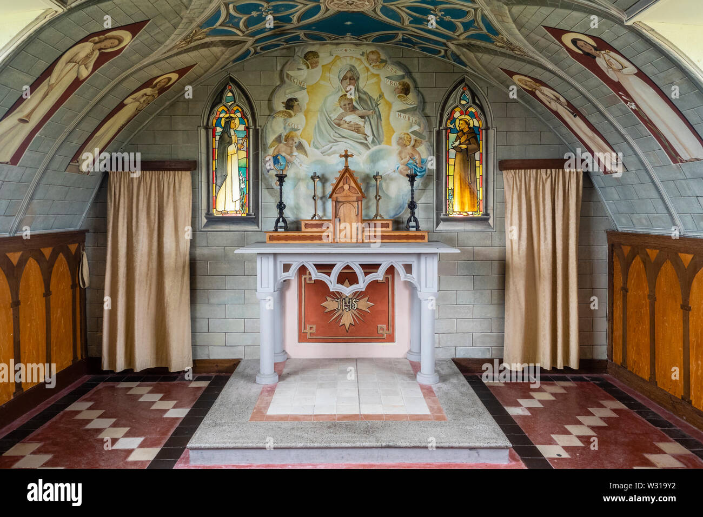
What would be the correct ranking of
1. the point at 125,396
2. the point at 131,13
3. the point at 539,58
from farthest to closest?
the point at 125,396, the point at 539,58, the point at 131,13

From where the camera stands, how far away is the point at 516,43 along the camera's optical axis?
5.06m

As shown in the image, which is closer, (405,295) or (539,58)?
(539,58)

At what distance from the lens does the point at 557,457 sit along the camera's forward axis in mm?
4645

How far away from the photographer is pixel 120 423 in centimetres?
539

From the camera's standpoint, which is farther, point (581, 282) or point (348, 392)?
point (581, 282)

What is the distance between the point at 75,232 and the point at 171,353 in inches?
76.2

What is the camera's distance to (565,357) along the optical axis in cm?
680

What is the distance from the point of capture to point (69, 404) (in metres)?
5.87

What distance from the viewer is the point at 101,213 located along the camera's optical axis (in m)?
6.75

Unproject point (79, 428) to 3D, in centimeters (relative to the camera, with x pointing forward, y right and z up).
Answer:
(525, -277, -173)

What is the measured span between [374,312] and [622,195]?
3.36 m

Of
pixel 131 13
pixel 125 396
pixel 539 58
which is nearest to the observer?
pixel 131 13

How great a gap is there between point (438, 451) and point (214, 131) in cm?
482

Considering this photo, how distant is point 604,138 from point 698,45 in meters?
2.05

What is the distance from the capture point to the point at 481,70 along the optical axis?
637 centimetres

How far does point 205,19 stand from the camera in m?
4.83

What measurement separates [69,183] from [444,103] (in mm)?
4659

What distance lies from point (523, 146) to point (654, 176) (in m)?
1.87

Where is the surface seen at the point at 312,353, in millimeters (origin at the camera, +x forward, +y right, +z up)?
(6988, -531, -1285)

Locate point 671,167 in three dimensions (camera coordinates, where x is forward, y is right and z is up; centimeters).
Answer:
(492, 306, 86)

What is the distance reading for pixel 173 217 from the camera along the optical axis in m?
6.63

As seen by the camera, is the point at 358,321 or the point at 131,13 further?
the point at 358,321
